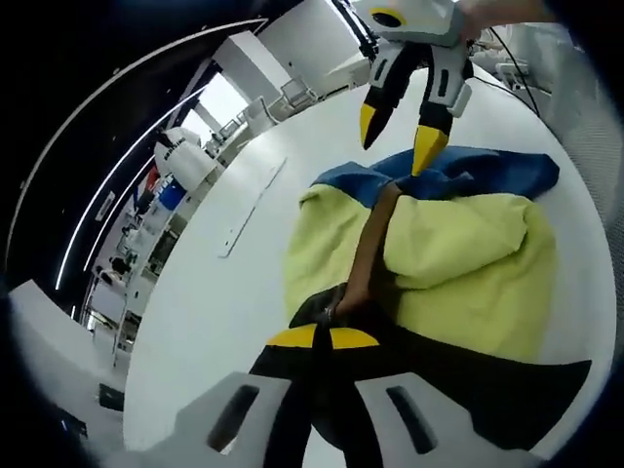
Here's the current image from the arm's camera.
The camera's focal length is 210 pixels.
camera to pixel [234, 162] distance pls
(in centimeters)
That's 95.0 cm.
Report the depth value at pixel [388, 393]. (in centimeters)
Looks like 5.1 cm.
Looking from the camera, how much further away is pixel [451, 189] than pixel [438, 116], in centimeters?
2.8 cm behind.
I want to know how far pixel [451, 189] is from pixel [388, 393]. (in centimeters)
Estimated: 16.5 cm.
